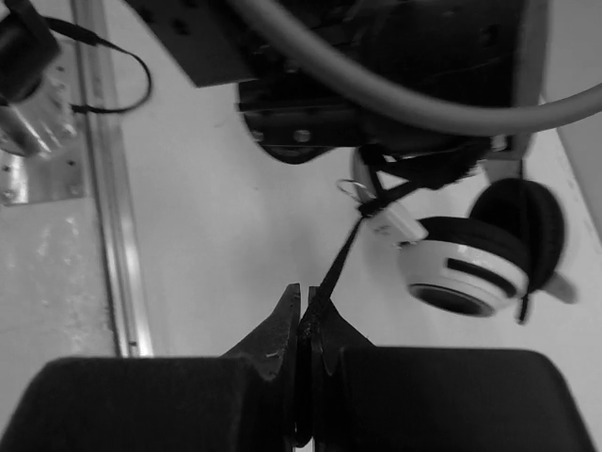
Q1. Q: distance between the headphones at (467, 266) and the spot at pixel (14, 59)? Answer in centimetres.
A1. 38.7

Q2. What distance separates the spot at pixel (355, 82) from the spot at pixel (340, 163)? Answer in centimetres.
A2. 41.4

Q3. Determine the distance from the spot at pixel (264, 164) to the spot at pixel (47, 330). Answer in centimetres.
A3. 29.8

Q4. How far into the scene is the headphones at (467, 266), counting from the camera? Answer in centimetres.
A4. 28.0

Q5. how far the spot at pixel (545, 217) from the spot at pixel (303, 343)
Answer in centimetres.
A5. 27.0

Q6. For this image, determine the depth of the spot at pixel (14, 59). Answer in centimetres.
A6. 28.8

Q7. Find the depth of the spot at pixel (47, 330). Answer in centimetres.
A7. 36.4

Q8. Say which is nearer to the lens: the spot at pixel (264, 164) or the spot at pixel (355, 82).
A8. spot at pixel (355, 82)

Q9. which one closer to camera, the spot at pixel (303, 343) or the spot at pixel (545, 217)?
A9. spot at pixel (303, 343)

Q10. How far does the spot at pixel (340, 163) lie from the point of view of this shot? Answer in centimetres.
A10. 50.9

